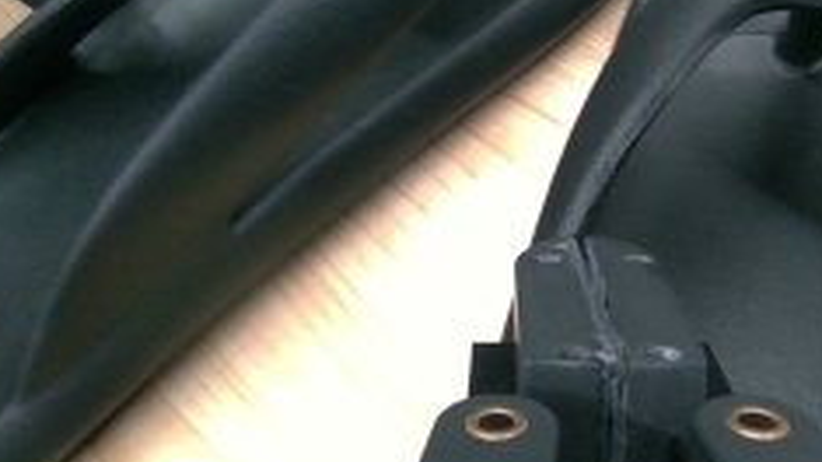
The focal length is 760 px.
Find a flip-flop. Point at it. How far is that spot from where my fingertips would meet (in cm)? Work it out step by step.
Where the fingertips would meet: pixel (579, 306), depth ≈ 11.2 cm
Flip-flop: pixel (250, 61), depth ≈ 15.3 cm
Forward = object depth - fingertip depth = 15.3 - 11.2 = 4.1 cm
Right of the fingertips ≈ -6.3 cm
Down from the fingertips ≈ -4.7 cm
Distance = √(forward² + right² + down²) = √(4.1² + (-6.3)² + (-4.7)²) = 8.9 cm
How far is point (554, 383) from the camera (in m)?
0.078
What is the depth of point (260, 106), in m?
0.158
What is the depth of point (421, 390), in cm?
17.1
